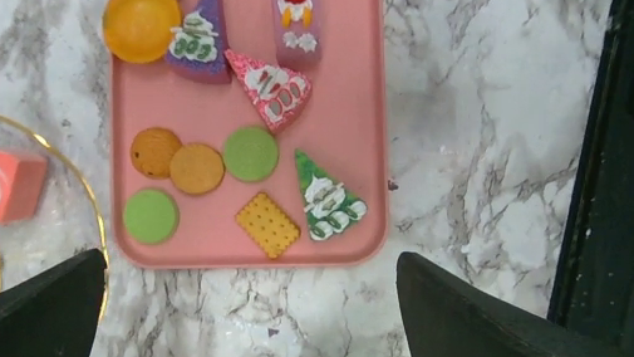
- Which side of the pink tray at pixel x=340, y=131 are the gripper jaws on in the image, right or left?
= left
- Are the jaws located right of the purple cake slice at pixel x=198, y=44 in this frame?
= yes
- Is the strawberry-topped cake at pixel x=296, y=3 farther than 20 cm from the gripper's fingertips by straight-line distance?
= yes
